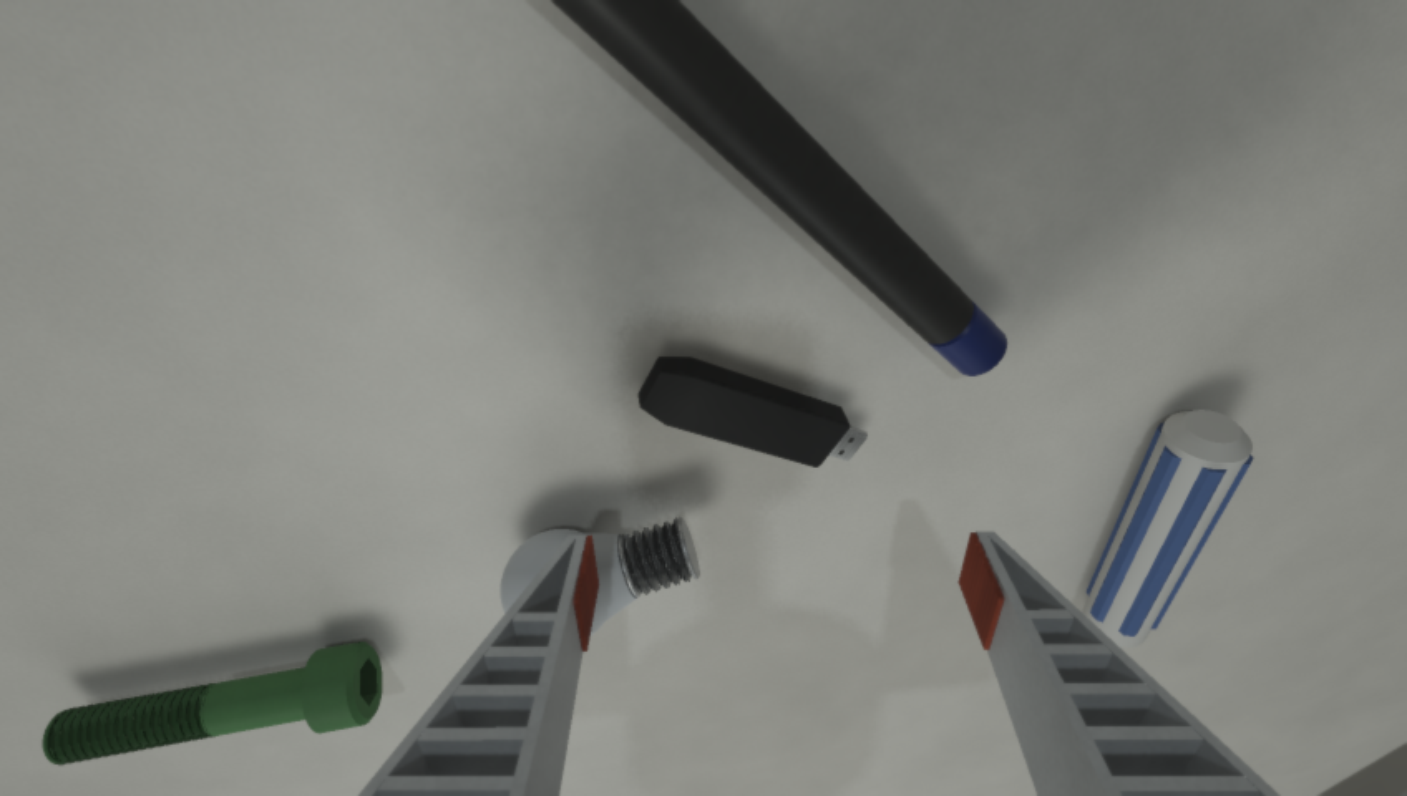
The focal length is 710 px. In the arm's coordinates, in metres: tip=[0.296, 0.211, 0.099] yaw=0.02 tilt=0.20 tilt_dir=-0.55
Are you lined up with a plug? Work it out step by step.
Plug: pixel (747, 412)
Spot straight below the gripper: (745, 448)
Offset right in the image ≈ -0.001 m
Offset up in the image ≈ 0.010 m
Image right, in the arm's axes = (cos(yaw), sin(yaw)) = (cos(0.02), sin(0.02)) = (1.000, 0.020)
Image up, in the arm's axes = (-sin(yaw), cos(yaw)) = (-0.020, 1.000)
Move = offset right · image right + offset up · image up = -0.001 · (1.000, 0.020) + 0.010 · (-0.020, 1.000) = (-0.001, 0.010) m
Target = tip + move = (0.296, 0.211) + (-0.001, 0.010) = (0.295, 0.221) m
Length of the move = √((-0.001)² + 0.010²) = 0.010 m
Lined up (within 0.02 m)? 0.010 < 0.02, so yes
